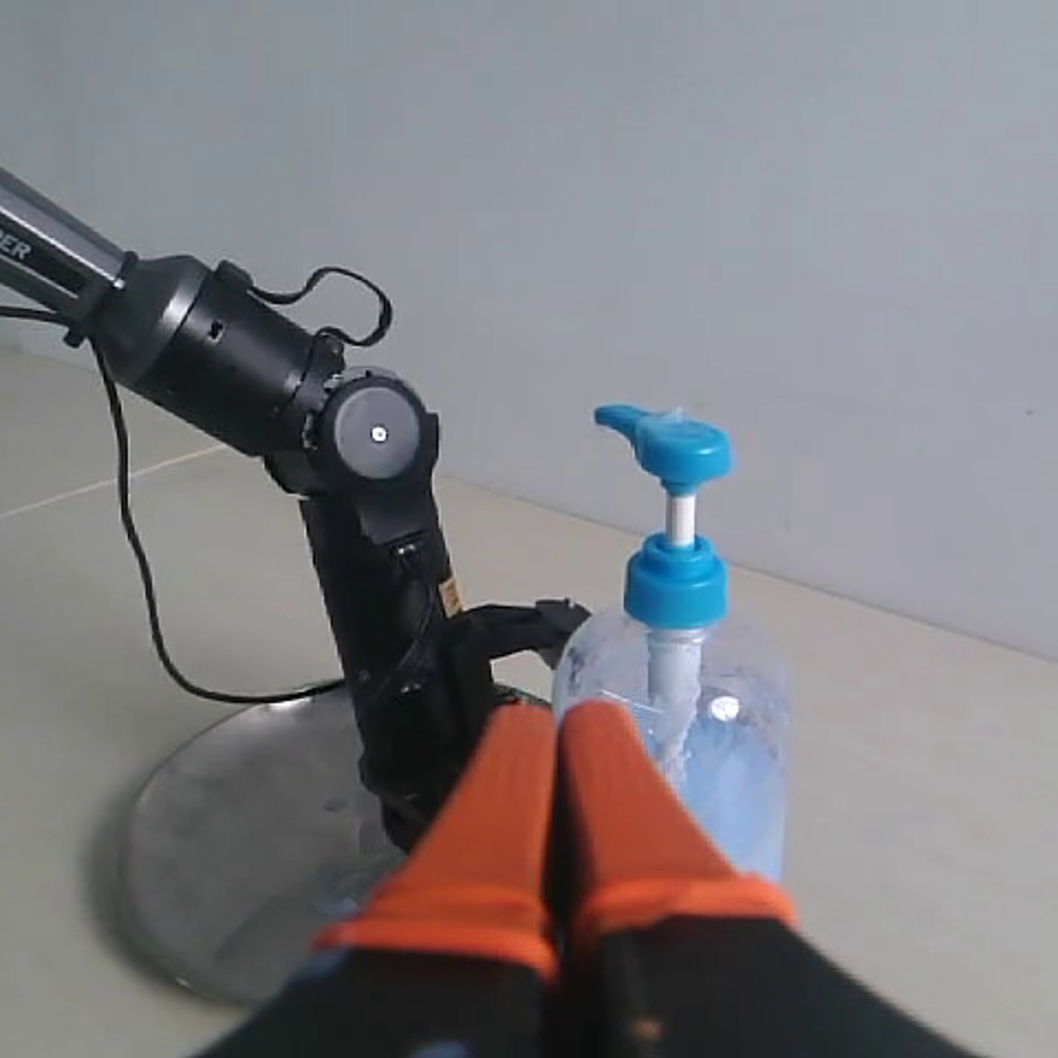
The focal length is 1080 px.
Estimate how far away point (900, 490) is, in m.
0.755
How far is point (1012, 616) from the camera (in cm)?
73.4
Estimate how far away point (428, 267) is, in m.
0.936
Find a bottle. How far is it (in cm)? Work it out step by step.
Pixel: (695, 673)
Endpoints: (568, 640), (771, 645)
Size in the image = sqrt((771 - 568)**2 + (645 - 640)**2) = 203 px
True size ~ 7.7 cm
Depth = focal length * true size / size in the image = 1080 * 7.7 / 203 = 41.0 cm
